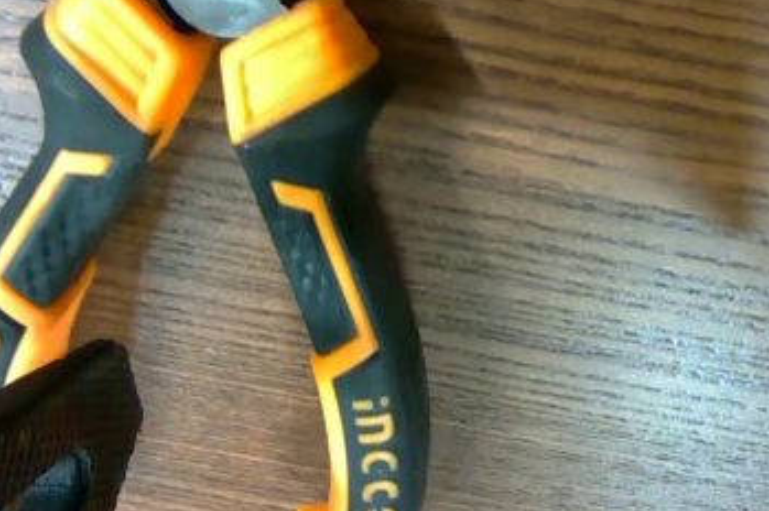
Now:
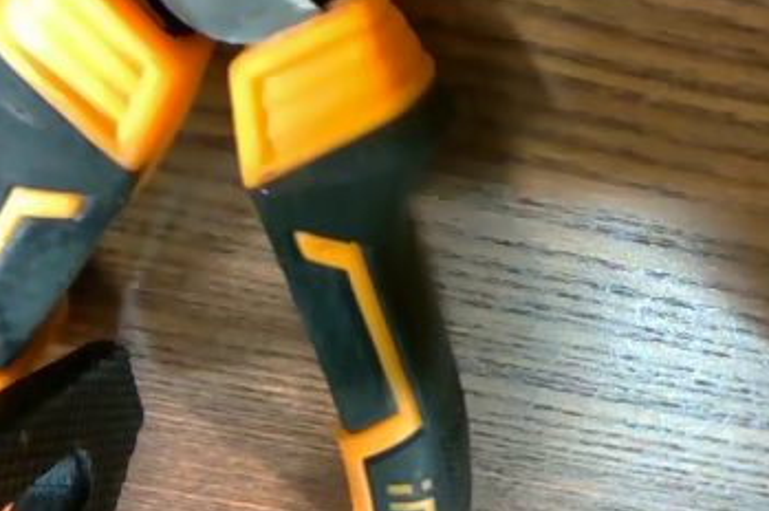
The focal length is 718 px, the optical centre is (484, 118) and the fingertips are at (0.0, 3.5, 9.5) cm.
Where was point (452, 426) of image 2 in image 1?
[408, 356]
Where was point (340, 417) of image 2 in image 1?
[313, 345]
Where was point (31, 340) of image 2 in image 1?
[69, 281]
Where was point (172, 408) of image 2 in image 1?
[181, 364]
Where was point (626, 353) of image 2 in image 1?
[563, 307]
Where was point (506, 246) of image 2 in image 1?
[453, 212]
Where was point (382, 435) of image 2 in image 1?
[346, 356]
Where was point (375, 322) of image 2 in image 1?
[336, 255]
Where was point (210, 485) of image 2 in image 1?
[212, 437]
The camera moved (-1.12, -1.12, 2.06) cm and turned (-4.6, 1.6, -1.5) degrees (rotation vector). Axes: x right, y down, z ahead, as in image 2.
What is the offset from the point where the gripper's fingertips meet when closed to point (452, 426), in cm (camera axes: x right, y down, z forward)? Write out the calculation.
Same point in image 1: (408, 356)
Lens distortion: small
Corrected for the turn = (408, 356) rotated by (4.6, -1.6, 1.5) degrees = (384, 292)
Shift in y = 292 − 426 = -134 px
Pixels from centre = 292 − 118 = 174 px
Depth = (focal length × move down − pixels from centre × move ahead) / shift = (718 × (-1.12) − 174 × 2.06) / (-134) = (-804.16 − 358.44) / (-134) = -1162.6 / (-134) = 8.7 cm
Right of the camera = (x − centre x) × depth / focal length = (452 − 484) × 8.7 / 718 = -0.4 cm
Down from the camera = (y − centre y) × depth / focal length = (426 − 118) × 8.7 / 718 = 3.7 cm
Offset = (right, down, depth) − fingertips = (-0.4, 3.7, 8.7) − (0.0, 3.5, 9.5) = (-0.4, 0.2, -0.8) cm
Between the fingers? yes
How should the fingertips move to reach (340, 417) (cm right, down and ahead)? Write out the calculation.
Same point in image 1: (313, 345)
Lens distortion: small
Corrected for the turn = (313, 345) rotated by (4.6, -1.6, 1.5) degrees = (291, 280)
Shift in y = 280 − 417 = -137 px
Pixels from centre = 280 − 118 = 162 px
Depth = (focal length × move down − pixels from centre × move ahead) / shift = (718 × (-1.12) − 162 × 2.06) / (-137) = (-804.16 − 333.72) / (-137) = -1137.88 / (-137) = 8.3 cm
Right of the camera = (x − centre x) × depth / focal length = (340 − 484) × 8.3 / 718 = -1.7 cm
Down from the camera = (y − centre y) × depth / focal length = (417 − 118) × 8.3 / 718 = 3.5 cm
Offset = (right, down, depth) − fingertips = (-1.7, 3.5, 8.3) − (0.0, 3.5, 9.5) = (-1.7, 0.0, -1.2) cm
Between the fingers? yes
